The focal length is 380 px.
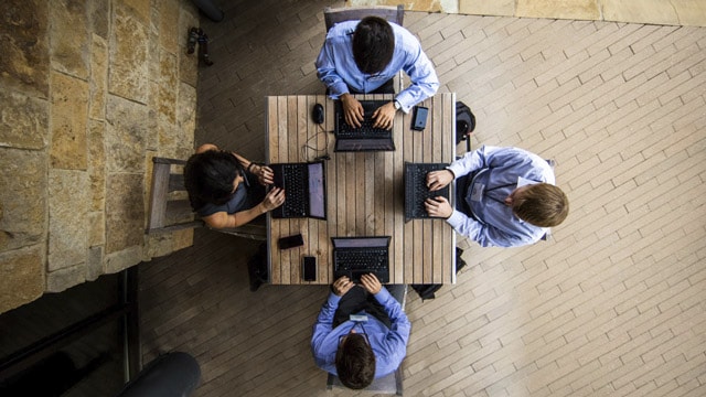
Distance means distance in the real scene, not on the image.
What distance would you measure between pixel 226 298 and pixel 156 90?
1872mm

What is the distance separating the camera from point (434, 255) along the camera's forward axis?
2.54 meters

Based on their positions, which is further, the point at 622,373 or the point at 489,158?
the point at 622,373

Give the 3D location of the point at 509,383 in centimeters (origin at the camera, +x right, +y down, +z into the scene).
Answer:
(141, 167, 349)

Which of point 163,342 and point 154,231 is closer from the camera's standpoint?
point 154,231

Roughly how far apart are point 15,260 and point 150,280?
1.73m

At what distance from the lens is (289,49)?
11.4 feet

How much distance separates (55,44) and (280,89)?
5.66 feet

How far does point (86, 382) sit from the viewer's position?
117 inches

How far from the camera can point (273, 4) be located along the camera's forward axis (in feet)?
11.4

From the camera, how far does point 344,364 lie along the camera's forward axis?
7.74ft

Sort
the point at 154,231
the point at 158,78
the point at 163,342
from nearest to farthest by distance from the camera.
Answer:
the point at 154,231
the point at 158,78
the point at 163,342

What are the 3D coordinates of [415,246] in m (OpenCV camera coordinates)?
(0.41, 0.32, 2.53)

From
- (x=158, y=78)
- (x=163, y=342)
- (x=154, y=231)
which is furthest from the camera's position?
(x=163, y=342)

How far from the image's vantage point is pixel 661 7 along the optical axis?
3354mm

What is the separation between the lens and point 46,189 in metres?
2.02

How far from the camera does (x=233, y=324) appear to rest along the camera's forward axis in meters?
3.54

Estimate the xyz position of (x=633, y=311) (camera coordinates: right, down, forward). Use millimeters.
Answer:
(2504, 1008, 3432)

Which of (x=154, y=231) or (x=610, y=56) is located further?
(x=610, y=56)

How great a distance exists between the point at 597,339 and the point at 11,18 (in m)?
4.63

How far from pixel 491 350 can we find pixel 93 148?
3.47m

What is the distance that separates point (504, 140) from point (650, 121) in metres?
1.26

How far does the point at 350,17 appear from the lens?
2.59 meters
